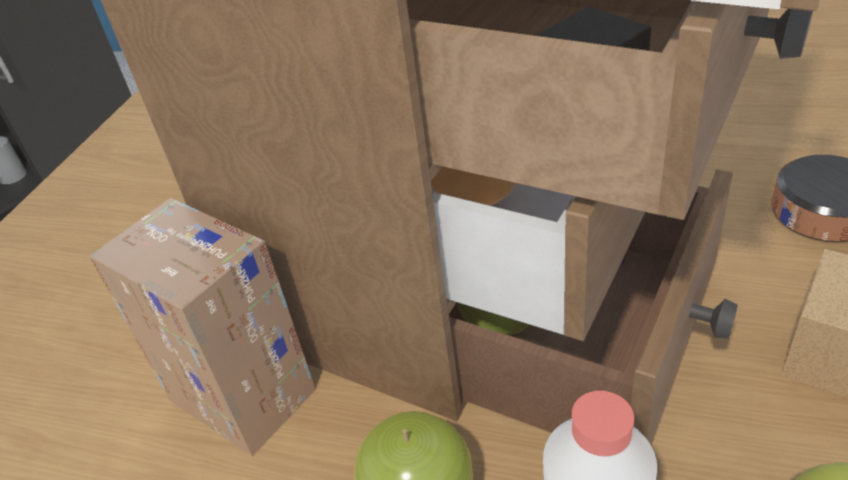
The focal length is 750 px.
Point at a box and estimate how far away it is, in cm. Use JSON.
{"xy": [209, 320], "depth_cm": 45.3}
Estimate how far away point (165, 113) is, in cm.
46.6
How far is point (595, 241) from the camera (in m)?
0.40
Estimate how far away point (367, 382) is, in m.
0.56
